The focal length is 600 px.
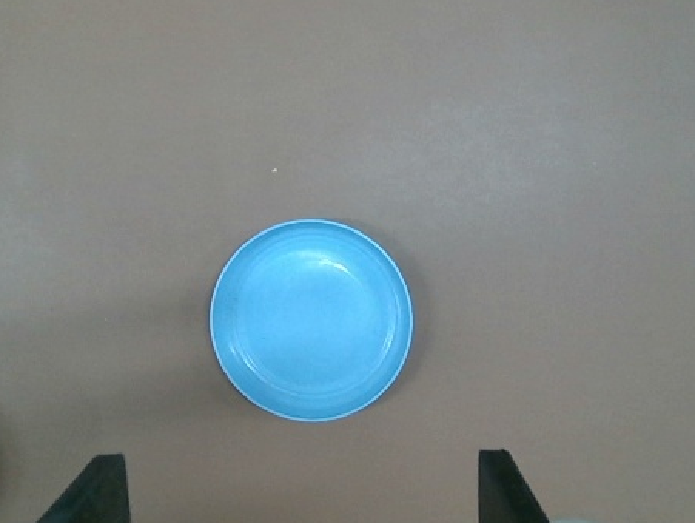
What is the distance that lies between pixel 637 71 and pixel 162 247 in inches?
19.73

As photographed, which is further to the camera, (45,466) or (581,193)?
(45,466)

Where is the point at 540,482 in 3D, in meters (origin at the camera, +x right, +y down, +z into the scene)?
(0.194, 0.221, 0.605)

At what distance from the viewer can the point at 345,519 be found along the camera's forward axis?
615mm

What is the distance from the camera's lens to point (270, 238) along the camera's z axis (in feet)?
1.93

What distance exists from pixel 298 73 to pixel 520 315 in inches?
12.84

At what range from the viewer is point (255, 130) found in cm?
59.3

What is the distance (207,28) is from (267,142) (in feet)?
0.43

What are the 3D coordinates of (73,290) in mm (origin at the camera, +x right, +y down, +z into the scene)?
(-283, 30, 611)

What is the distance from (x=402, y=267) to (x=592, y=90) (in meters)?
0.25

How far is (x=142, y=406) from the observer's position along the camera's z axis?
616mm

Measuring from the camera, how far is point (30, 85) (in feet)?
1.97

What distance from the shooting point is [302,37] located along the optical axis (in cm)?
58.5

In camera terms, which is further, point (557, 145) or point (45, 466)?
point (45, 466)

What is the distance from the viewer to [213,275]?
0.60 m

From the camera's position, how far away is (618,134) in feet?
1.90

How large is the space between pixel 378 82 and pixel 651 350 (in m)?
0.38

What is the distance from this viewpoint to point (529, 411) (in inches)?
23.65

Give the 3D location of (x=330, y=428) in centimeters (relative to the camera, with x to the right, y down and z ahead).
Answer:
(-1.7, 16.9, 61.0)

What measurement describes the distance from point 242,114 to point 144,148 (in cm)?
10.7
